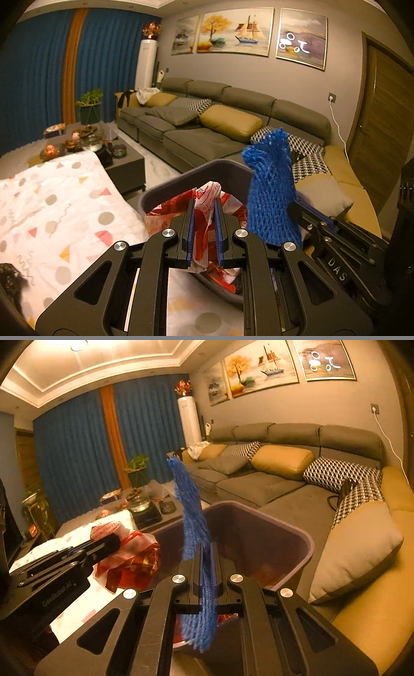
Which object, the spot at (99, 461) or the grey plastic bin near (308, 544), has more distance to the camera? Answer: spot at (99, 461)
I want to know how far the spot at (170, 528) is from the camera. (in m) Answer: 0.32
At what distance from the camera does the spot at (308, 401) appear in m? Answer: 1.16
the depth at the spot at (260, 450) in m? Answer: 1.62
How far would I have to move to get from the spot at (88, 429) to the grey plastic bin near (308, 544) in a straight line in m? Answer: 3.51
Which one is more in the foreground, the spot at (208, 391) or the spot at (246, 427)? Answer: spot at (246, 427)
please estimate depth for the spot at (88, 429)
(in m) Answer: 2.18
